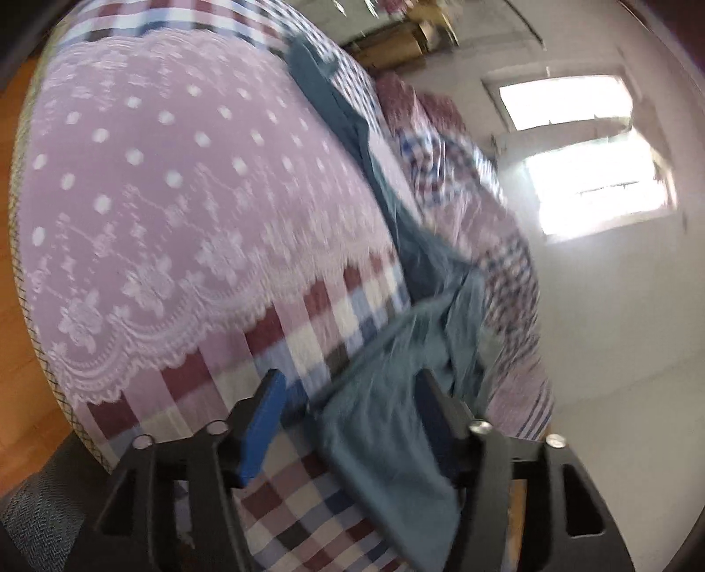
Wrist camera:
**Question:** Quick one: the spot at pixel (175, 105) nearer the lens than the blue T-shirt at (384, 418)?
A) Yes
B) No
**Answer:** A

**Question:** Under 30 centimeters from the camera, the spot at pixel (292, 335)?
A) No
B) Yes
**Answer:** B

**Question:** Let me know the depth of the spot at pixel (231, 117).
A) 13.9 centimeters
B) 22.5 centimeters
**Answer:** A

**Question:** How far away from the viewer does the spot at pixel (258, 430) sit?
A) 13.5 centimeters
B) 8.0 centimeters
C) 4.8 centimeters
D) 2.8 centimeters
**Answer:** B

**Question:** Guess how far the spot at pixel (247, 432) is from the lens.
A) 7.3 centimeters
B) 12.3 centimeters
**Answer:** A

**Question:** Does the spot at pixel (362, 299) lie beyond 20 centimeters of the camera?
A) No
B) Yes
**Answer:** B

